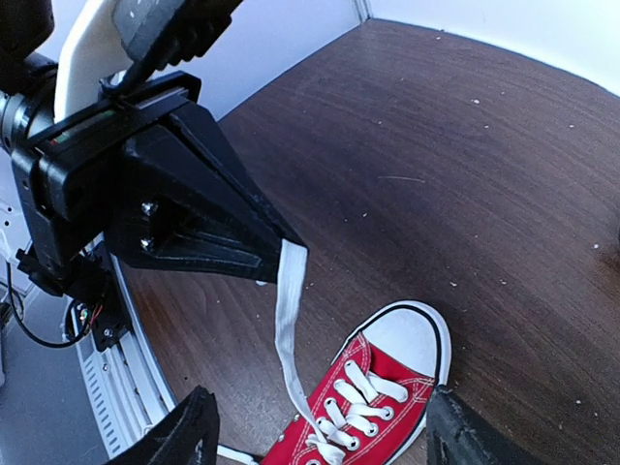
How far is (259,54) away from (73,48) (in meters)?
0.600

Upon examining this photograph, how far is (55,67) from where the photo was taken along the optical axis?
11.2 centimetres

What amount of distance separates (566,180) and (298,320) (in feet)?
1.079

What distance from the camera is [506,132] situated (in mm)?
351

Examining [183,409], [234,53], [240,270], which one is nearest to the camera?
[183,409]

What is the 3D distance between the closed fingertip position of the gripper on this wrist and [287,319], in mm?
41

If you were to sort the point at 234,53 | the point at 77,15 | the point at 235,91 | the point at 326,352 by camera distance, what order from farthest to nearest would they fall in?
the point at 235,91 > the point at 234,53 > the point at 77,15 > the point at 326,352

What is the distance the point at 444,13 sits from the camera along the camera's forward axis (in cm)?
51.4

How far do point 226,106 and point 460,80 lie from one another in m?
0.439

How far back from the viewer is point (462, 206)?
0.319 m

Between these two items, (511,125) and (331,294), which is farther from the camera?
(511,125)

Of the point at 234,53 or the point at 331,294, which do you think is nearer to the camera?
the point at 331,294

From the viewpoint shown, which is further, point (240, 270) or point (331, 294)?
point (331, 294)

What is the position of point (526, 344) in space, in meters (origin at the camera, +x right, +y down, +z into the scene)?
(0.179, 0.096, 0.227)

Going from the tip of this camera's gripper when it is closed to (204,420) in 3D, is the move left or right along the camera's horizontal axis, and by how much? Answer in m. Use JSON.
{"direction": "left", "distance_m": 0.035}

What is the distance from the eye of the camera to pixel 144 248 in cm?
12.5

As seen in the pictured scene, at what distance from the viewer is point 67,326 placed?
0.406 meters

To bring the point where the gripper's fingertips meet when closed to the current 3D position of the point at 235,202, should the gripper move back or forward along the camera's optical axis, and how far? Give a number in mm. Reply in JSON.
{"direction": "forward", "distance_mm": 25}

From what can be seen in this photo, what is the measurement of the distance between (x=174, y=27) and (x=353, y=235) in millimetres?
286

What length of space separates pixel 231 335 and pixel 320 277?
0.112m

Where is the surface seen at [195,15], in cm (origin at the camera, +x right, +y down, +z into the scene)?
(-3.5, -6.3, 7.7)

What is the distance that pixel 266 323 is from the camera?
0.319m

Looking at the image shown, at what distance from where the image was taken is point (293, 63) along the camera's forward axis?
0.654 meters

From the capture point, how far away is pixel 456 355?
0.804 feet

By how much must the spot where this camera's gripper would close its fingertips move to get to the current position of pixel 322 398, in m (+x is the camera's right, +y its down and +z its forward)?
(0.003, 0.069, 0.128)

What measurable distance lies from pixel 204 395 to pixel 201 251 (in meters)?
0.061

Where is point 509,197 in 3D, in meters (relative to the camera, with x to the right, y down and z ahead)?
(0.205, -0.035, 0.306)
